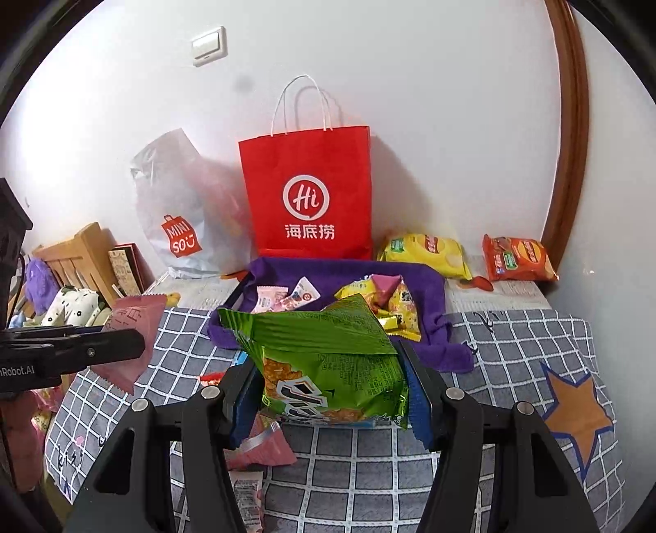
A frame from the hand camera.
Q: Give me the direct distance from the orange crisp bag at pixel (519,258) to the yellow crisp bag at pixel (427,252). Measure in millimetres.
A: 222 mm
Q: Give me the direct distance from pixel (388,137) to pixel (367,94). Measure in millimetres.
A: 97 mm
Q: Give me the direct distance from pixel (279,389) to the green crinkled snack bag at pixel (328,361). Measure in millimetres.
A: 20 mm
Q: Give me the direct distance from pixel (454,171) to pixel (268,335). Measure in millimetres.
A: 512 mm
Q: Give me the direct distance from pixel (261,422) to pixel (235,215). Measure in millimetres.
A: 407 mm
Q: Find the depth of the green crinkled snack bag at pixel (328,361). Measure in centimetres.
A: 8.4 cm
